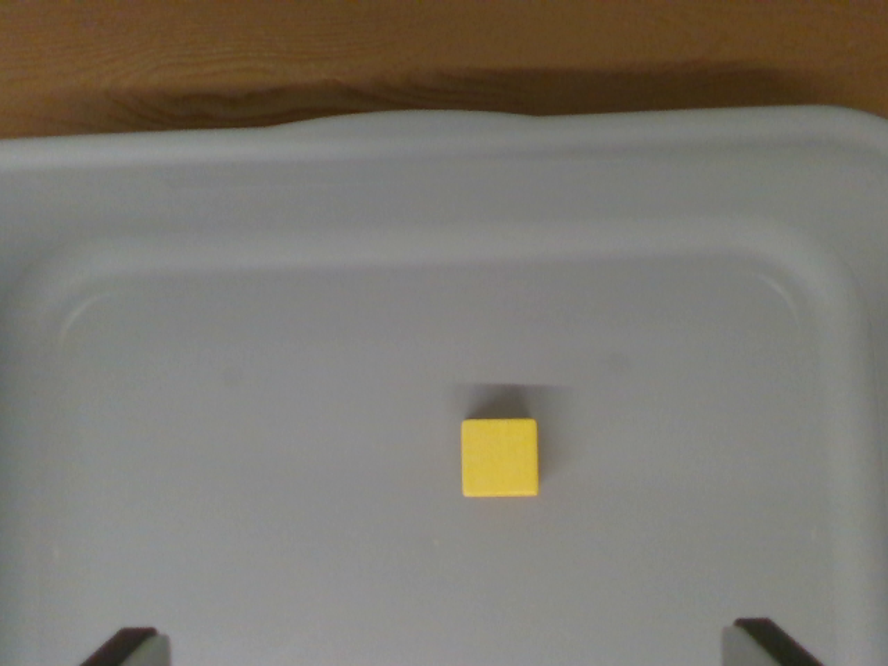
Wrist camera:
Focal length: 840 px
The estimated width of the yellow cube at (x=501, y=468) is 4 cm.
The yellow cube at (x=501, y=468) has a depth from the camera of 49 cm.
